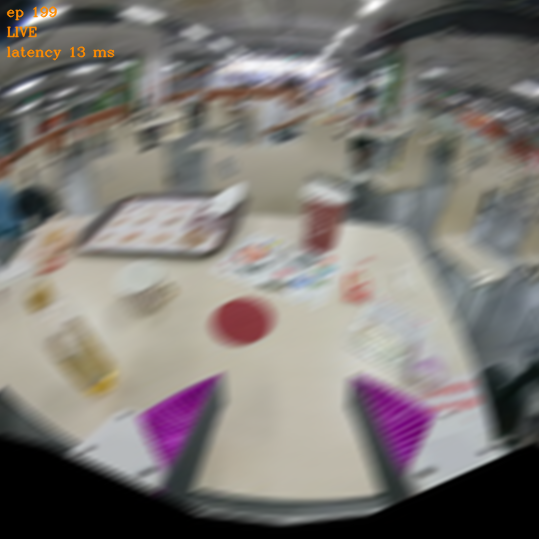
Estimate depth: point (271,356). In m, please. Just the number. 0.353
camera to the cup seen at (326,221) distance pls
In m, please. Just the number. 0.492
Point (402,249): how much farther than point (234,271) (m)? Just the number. 0.078
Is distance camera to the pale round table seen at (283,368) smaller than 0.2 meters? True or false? false
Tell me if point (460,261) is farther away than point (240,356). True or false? true
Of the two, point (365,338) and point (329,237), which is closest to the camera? point (365,338)
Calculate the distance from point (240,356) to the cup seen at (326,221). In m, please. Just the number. 0.291
